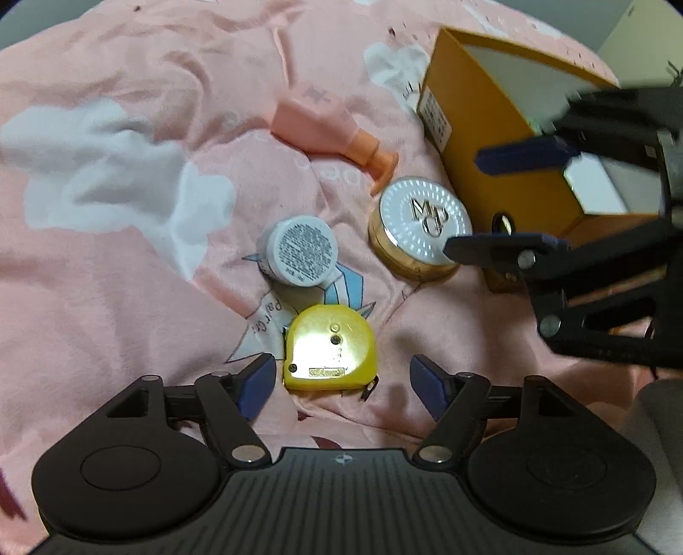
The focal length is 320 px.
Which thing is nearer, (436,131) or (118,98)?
(118,98)

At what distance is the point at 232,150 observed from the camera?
197 mm

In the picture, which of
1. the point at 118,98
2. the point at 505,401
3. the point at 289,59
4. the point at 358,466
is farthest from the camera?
the point at 289,59

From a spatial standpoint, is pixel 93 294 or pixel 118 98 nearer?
pixel 93 294

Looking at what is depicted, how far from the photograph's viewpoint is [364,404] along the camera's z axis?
0.572 feet

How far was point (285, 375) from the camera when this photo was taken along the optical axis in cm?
16.7

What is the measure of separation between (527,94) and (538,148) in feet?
0.838

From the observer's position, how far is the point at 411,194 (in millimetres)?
217

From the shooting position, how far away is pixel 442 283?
217mm

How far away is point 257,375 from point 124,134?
0.152 m

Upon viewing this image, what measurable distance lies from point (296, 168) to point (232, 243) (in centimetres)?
7.6

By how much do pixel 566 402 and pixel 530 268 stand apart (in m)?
0.048

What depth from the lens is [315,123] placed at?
0.207m

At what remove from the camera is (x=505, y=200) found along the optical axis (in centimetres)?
19.5

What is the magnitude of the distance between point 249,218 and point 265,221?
0.010m

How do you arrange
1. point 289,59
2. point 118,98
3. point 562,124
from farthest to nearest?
point 289,59 → point 118,98 → point 562,124

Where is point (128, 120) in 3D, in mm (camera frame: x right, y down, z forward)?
(-125, -96, 136)

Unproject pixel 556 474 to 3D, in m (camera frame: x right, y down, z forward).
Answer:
(0.043, 0.038, 0.045)

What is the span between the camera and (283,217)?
0.197m

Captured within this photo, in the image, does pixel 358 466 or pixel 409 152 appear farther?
pixel 409 152

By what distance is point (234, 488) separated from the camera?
0.161 feet

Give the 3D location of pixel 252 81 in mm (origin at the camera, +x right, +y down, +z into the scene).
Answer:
(-73, -165, 212)

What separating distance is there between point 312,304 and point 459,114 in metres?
0.192
